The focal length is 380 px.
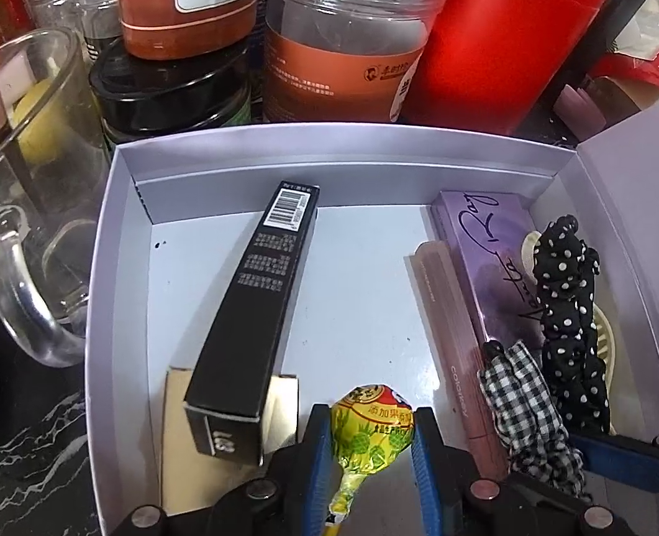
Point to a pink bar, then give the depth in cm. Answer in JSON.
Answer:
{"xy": [445, 306], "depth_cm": 16.4}

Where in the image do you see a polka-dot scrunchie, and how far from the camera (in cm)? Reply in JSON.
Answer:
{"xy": [569, 306], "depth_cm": 12.2}

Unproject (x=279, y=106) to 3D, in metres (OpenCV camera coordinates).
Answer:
(-0.027, -0.083, 0.184)

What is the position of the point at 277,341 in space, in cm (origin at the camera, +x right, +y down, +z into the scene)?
(-1.3, 1.8, 9.5)

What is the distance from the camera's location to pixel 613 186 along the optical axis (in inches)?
5.87

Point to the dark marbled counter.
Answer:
(15, 487)

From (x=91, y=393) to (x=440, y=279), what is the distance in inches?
5.83

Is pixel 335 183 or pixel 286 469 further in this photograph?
pixel 335 183

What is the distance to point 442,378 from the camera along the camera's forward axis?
159mm

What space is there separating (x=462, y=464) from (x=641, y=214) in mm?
148

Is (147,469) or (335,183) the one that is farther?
(335,183)

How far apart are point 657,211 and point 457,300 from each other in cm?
11.1

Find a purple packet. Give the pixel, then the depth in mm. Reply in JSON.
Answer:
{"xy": [495, 245], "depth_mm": 176}

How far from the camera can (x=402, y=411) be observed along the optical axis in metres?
0.10

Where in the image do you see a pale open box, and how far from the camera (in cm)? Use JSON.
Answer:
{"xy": [308, 137], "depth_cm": 14.9}

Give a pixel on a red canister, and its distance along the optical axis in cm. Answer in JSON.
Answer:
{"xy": [513, 8], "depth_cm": 13.8}

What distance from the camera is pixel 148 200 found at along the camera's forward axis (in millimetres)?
160

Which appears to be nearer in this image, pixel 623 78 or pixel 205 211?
pixel 205 211

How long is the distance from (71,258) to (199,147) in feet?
0.21

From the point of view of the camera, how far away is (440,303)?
0.17 metres

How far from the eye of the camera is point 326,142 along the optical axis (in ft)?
0.50

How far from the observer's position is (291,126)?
14.3 cm

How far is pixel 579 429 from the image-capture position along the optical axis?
0.12 m
